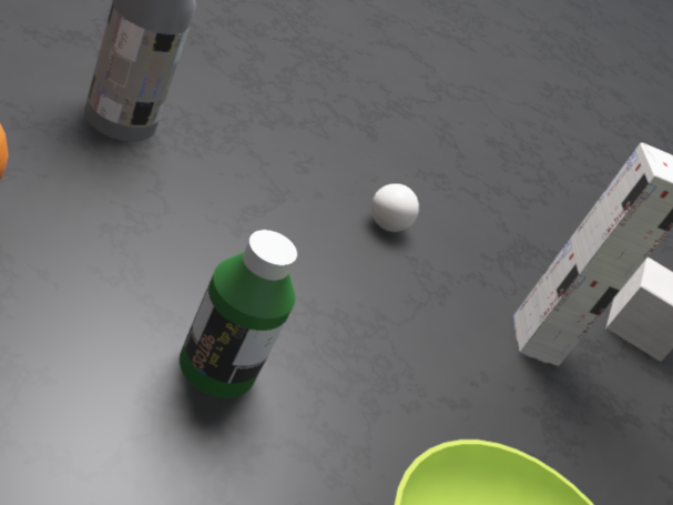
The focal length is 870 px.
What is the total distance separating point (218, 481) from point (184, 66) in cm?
48.5

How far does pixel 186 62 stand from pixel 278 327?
427 millimetres

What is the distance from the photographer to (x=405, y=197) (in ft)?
2.516

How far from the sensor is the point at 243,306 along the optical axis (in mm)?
521

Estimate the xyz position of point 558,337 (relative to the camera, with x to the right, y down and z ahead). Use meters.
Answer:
(0.183, 0.070, 0.718)

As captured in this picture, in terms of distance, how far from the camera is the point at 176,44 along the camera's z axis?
0.696m

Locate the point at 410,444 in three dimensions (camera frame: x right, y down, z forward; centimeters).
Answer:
(5.2, 13.3, 60.3)

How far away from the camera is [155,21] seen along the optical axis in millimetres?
669

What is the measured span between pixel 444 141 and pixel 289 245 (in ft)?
1.577

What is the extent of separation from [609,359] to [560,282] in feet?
0.398

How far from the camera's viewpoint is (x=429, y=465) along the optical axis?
1.812 feet

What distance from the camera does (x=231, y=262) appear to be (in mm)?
533

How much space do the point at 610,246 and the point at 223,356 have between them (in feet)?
1.015

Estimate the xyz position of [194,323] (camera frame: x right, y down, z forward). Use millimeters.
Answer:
(-91, 45, 556)

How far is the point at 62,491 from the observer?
47.3 centimetres

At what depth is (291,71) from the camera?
3.125ft

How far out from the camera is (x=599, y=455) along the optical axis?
0.674 meters
